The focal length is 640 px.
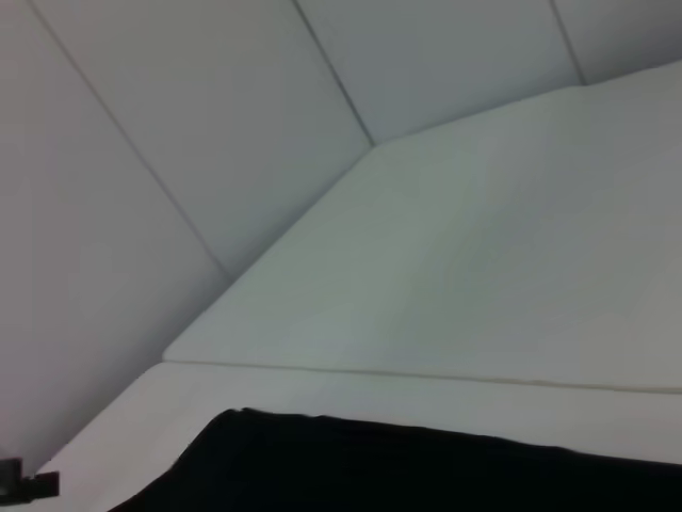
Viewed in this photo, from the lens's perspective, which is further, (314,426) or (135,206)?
(135,206)

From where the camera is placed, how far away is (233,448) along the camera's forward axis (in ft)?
1.91

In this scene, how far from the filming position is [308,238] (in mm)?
976

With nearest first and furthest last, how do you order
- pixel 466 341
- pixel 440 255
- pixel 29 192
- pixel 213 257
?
pixel 466 341 → pixel 440 255 → pixel 29 192 → pixel 213 257

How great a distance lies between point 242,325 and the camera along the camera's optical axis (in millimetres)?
828

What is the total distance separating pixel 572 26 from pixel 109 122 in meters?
0.64

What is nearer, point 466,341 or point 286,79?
point 466,341

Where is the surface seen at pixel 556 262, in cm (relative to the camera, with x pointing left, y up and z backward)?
(-18.7, -0.4, -57.9)

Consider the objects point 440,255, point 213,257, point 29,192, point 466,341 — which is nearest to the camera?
point 466,341

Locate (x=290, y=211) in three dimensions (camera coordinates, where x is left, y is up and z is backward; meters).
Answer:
(0.097, 0.079, -1.096)

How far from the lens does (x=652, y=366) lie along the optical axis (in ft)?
1.39

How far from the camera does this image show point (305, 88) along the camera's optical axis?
109.1 cm

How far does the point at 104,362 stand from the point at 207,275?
19.4 centimetres

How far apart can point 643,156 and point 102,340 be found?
71.5 cm

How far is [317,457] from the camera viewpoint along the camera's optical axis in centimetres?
51.4

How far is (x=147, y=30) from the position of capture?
92.2 cm

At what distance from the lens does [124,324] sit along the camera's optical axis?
918mm

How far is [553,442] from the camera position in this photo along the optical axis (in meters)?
0.41

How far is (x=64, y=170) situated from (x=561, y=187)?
0.63 m

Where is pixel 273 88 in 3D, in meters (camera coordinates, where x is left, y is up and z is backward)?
(0.121, 0.277, -1.054)

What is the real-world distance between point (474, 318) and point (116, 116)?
0.60 m

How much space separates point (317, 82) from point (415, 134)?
0.19 m

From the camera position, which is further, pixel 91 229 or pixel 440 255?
pixel 91 229
